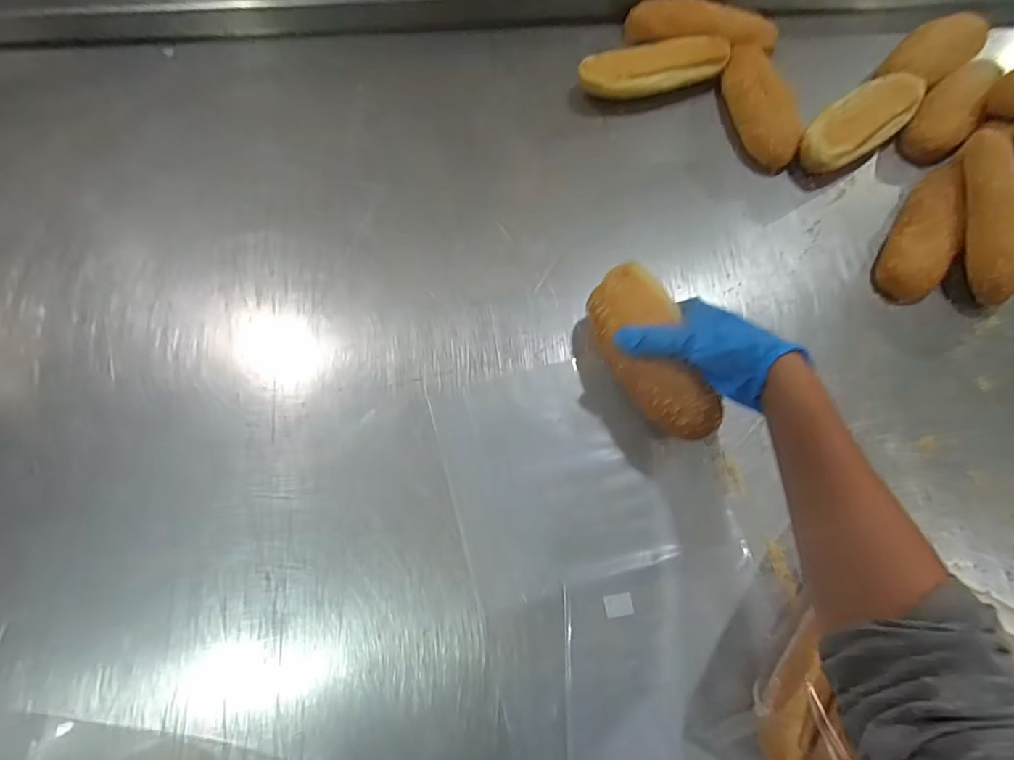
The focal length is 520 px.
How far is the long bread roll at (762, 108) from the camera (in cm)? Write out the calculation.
Edges: (737, 44), (786, 167)
Actual size ≈ 14.8 cm
Apparent size = √((786 − 737)² + (167 − 44)²) = 132 px
Depth = focal length × actual size ÷ apparent size = 520 × 14.8 ÷ 132 = 58.3 cm
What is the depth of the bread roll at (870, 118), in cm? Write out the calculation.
Edges: (799, 163), (924, 80)
Actual size ≈ 16.4 cm
Apparent size = √((924 − 799)² + (163 − 80)²) = 150 px
Depth = focal length × actual size ÷ apparent size = 520 × 16.4 ÷ 150 = 56.9 cm
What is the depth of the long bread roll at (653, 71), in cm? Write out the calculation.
Edges: (578, 83), (730, 54)
Actual size ≈ 17.7 cm
Apparent size = √((730 − 578)² + (83 − 54)²) = 155 px
Depth = focal length × actual size ÷ apparent size = 520 × 17.7 ÷ 155 = 59.4 cm
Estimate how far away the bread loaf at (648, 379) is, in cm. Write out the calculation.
Edges: (612, 268), (698, 440)
Actual size ≈ 16.4 cm
Apparent size = √((698 − 612)² + (440 − 268)²) = 192 px
Depth = focal length × actual size ÷ apparent size = 520 × 16.4 ÷ 192 = 44.4 cm
